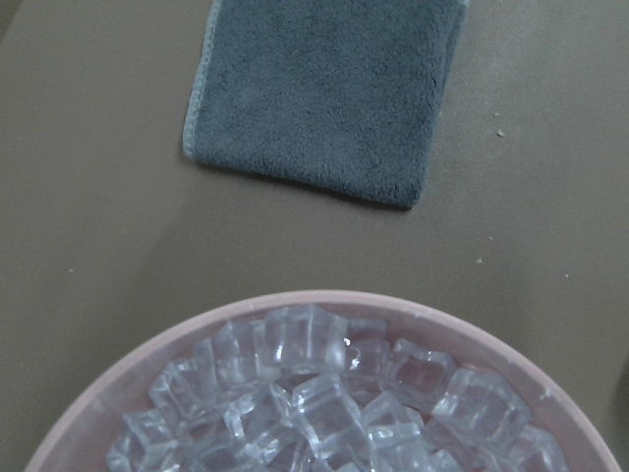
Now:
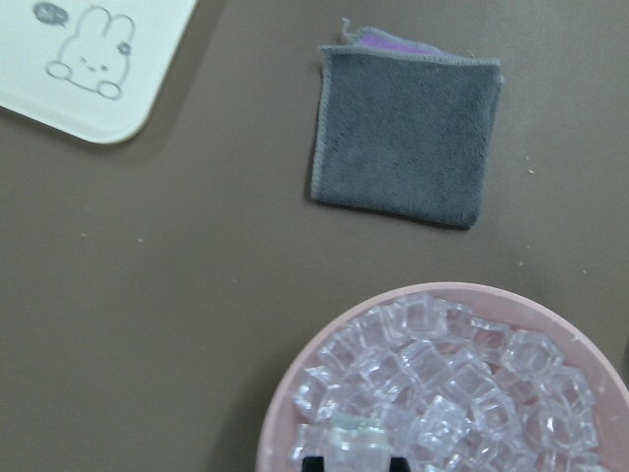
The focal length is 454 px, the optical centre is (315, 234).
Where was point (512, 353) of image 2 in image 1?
[454, 398]
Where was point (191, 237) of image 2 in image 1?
[12, 206]
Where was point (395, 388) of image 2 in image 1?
[275, 444]
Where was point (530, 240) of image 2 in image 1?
[494, 229]
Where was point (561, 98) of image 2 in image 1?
[547, 33]
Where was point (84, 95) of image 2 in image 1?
out of view
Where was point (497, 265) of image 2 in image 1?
[447, 263]
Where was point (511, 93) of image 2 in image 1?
[478, 23]
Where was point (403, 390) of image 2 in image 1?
[286, 448]
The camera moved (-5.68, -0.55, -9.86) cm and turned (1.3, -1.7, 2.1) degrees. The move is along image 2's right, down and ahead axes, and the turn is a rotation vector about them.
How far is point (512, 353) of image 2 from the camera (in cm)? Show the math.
Match in image 1: (454, 398)
Lens distortion: small
With the camera's turn undone = (454, 398) rotated by (-1.3, 1.7, -2.1) degrees = (476, 406)
Shift in y = 406 - 353 = 53 px
Pixels from centre = 406 - 234 = 172 px
Depth = (focal length × move down - pixels from centre × move ahead) / shift = (454 × (-0.55) - 172 × (-9.86)) / 53 = (-249.7 - (-1695.92)) / 53 = 1446.22 / 53 = 27.3 cm
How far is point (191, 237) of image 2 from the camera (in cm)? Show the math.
Match in image 1: (12, 206)
Lens distortion: small
With the camera's turn undone = (12, 206) rotated by (-1.3, 1.7, -2.1) degrees = (31, 227)
Shift in x = 31 - 191 = -160 px
Pixels from centre = 31 - 315 = -284 px
Depth = (focal length × move right - pixels from centre × move ahead) / shift = (454 × (-5.68) - (-284) × (-9.86)) / (-160) = (-2578.72 - 2800.24) / (-160) = -5378.96 / (-160) = 33.6 cm
